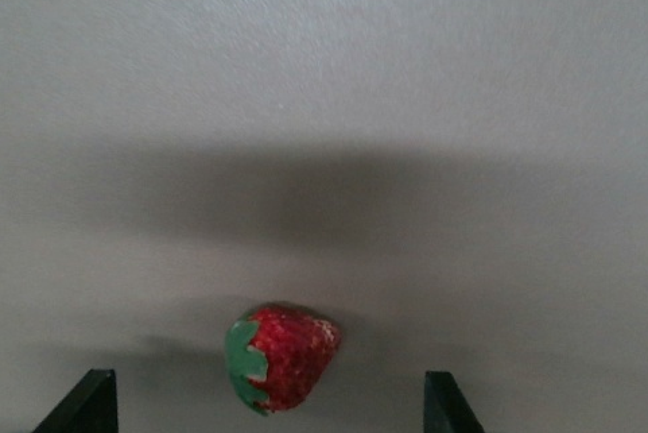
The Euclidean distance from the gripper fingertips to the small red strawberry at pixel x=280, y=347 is 0.018 metres.
